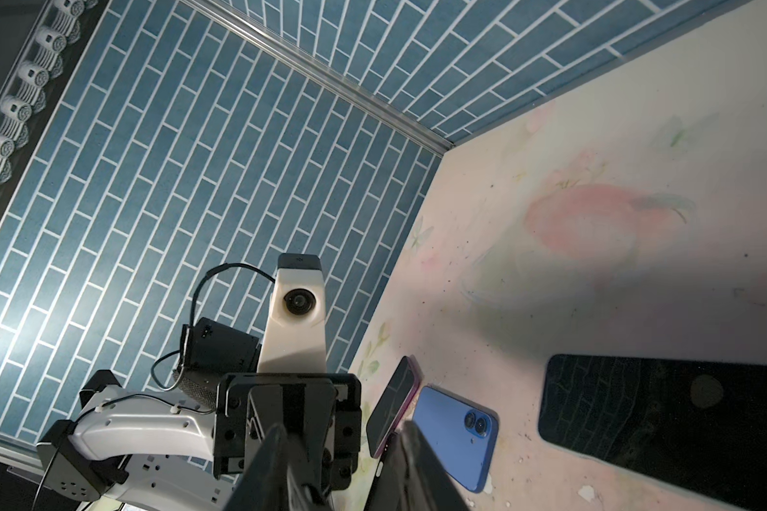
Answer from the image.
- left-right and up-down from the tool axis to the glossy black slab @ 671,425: 8.4 in right and 3.9 in down
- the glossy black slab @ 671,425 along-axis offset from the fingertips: 3.0 in
